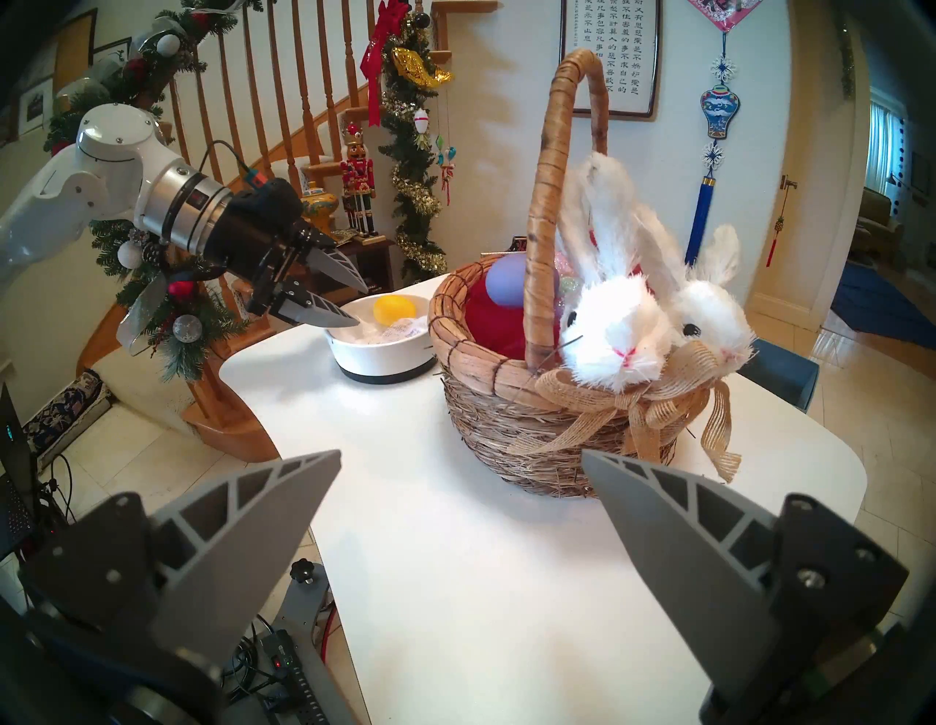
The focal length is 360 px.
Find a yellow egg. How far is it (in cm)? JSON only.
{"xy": [391, 308], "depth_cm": 43.8}
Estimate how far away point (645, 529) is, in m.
0.075
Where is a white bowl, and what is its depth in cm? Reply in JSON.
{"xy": [381, 363], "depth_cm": 36.5}
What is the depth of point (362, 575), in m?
0.213
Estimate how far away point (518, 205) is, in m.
1.480
